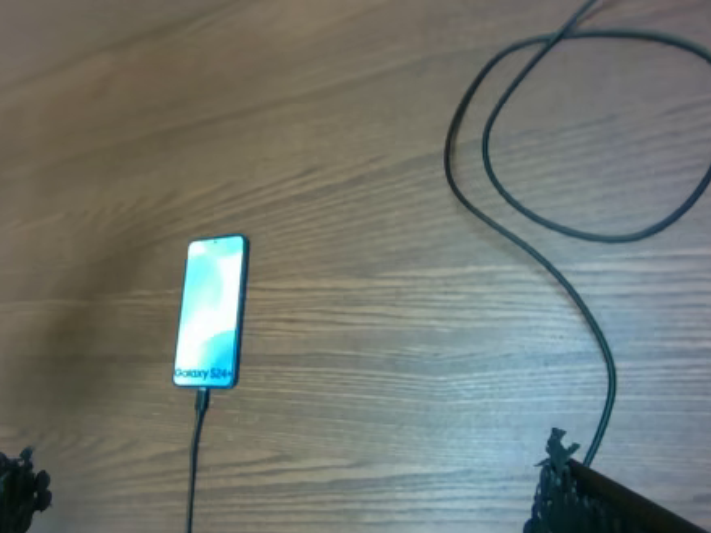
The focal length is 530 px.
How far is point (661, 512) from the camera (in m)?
0.07
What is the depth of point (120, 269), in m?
0.63
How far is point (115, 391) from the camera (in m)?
0.58
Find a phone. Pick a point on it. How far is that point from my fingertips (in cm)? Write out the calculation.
Where the fingertips would meet: pixel (285, 482), depth ~ 9.5 cm
Phone: pixel (217, 256), depth ~ 55.6 cm
Forward = object depth - fingertip depth = 55.6 - 9.5 = 46.1 cm
Right of the fingertips ~ -7.3 cm
Down from the fingertips ~ -6.9 cm
Distance = sqrt(forward**2 + right**2 + down**2) = sqrt(46.1**2 + (-7.3)**2 + (-6.9)**2) = 47.2 cm
